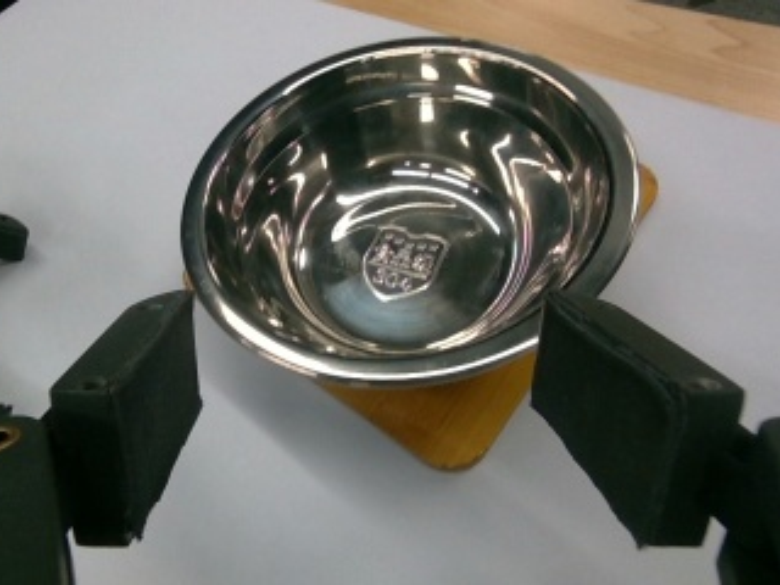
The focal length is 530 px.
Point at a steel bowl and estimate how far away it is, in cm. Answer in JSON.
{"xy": [415, 203], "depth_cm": 21.1}
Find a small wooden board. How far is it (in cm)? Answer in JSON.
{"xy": [447, 422], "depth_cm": 16.8}
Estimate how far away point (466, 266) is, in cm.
19.5
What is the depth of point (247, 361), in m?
0.198
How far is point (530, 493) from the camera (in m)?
0.155
